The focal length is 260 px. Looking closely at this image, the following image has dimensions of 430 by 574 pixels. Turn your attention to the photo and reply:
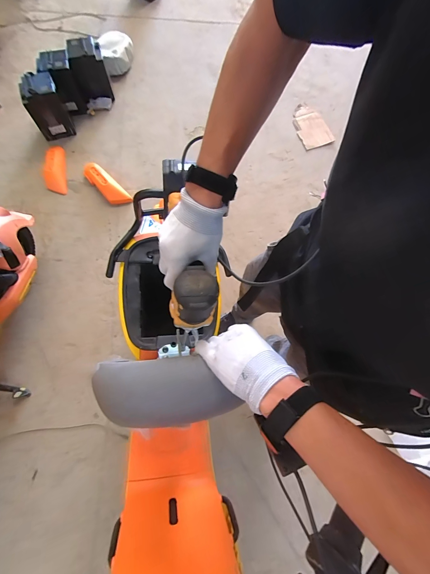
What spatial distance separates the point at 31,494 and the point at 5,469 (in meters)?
0.152

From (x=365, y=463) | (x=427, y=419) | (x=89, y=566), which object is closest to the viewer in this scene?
(x=365, y=463)

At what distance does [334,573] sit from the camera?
0.262m

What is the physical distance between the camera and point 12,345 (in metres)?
1.215

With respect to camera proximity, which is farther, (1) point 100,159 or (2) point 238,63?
(1) point 100,159

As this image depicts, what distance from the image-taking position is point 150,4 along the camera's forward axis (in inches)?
77.04

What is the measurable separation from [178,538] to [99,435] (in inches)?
23.74

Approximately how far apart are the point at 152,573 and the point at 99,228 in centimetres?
136.2

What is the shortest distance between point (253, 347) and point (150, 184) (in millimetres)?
1523

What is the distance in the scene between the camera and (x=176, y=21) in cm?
196.2

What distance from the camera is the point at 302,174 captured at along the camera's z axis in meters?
1.561

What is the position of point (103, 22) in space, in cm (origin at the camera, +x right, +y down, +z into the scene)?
(-85.2, -202.4, 193.8)

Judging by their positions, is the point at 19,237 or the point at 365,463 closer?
the point at 365,463

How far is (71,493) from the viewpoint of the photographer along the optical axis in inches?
41.69

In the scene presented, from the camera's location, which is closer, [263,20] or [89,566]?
[263,20]

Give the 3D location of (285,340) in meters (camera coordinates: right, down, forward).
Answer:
(0.258, 0.196, 0.962)

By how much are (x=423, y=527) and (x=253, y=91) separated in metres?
0.410

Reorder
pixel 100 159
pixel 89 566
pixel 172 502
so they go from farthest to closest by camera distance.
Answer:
pixel 100 159 → pixel 89 566 → pixel 172 502

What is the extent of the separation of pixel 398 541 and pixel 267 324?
113.8 centimetres

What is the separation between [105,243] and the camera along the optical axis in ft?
4.579

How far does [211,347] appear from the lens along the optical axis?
0.343m

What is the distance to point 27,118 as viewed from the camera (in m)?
1.624

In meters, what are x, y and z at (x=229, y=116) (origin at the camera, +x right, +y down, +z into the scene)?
(0.017, -0.195, 0.294)
